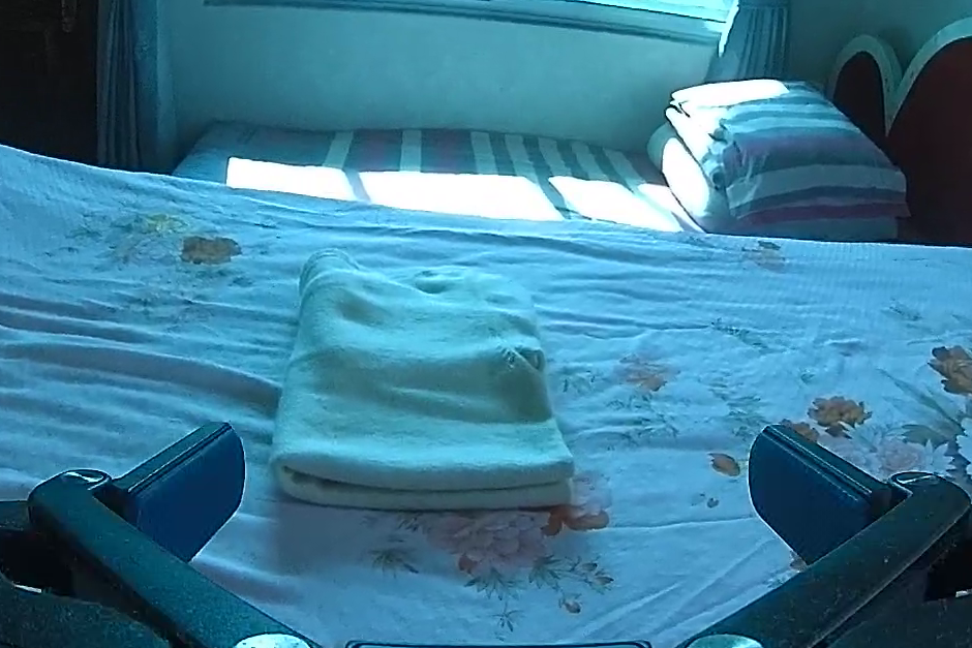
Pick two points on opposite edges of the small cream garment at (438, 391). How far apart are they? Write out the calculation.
True size ≈ 17.6 cm
Edge pixels: (285, 371), (551, 407)
Size in pixels = √((551 − 285)² + (407 − 371)²) = 268 px
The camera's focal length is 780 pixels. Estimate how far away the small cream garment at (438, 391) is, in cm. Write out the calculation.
Depth = focal length × true size ÷ size in pixels = 780 × 17.6 ÷ 268 = 51.2 cm
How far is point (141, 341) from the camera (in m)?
0.55
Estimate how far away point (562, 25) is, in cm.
226.8
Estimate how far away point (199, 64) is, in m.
2.16
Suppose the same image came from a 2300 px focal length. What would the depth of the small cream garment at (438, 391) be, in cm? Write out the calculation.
Depth = focal length × true size ÷ size in pixels = 2300 × 17.6 ÷ 268 = 151.0 cm
